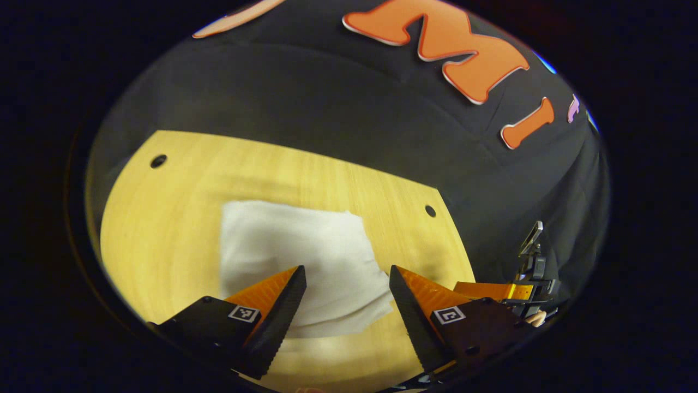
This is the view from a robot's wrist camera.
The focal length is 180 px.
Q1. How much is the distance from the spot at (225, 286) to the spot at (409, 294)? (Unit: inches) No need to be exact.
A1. 10

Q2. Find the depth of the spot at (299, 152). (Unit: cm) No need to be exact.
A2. 41

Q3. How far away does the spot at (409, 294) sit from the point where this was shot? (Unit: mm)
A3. 99

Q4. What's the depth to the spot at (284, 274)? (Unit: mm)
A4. 131

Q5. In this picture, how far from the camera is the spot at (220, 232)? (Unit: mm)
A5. 231

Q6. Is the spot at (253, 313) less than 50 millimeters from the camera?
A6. No.

